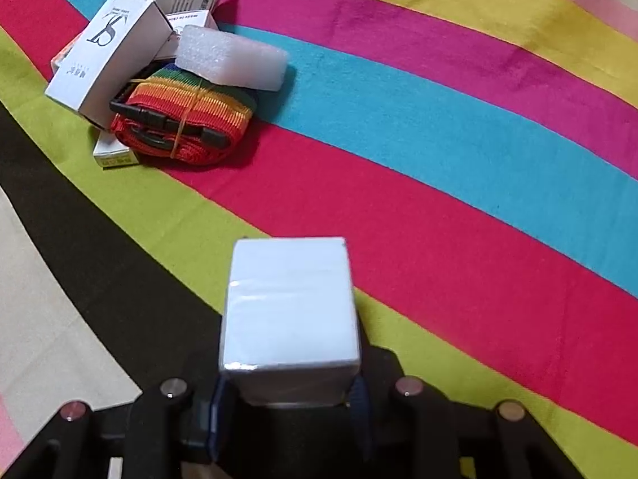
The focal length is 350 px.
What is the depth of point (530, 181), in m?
0.155
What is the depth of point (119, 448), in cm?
6.8
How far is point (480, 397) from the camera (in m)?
0.107
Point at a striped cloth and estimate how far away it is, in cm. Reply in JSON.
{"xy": [511, 121], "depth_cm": 16.9}
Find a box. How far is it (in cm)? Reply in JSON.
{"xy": [288, 327], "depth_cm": 9.3}
